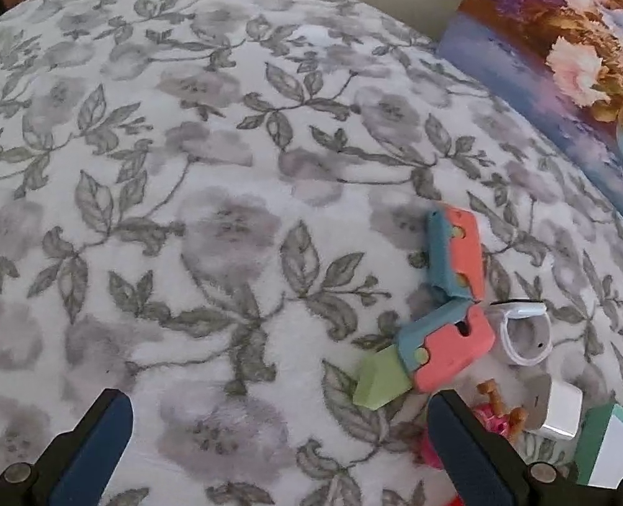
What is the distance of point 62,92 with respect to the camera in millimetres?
266

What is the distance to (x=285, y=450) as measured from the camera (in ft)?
0.622

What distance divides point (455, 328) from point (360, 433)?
0.283 feet

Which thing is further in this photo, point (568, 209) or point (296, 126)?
point (568, 209)

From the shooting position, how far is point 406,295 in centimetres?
24.8

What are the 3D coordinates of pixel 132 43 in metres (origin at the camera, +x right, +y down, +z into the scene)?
(-0.171, -0.215, 0.309)

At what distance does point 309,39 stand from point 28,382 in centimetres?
39.0

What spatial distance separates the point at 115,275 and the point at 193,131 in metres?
0.125

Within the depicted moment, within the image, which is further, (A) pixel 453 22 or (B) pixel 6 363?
(A) pixel 453 22

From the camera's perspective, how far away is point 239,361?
0.206m

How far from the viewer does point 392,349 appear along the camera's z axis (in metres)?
0.217

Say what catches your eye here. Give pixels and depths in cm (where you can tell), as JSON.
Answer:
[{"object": "white charger", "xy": [555, 405], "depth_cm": 21.0}, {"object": "white coiled cable", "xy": [524, 335]}]

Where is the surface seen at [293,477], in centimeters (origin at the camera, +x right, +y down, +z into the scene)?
(-0.8, 12.3, 18.4)

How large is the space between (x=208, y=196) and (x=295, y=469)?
179 millimetres

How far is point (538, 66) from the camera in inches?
13.44

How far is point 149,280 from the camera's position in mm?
214

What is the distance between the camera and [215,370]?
0.201 metres

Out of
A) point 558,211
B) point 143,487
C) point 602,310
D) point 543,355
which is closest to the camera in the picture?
point 143,487
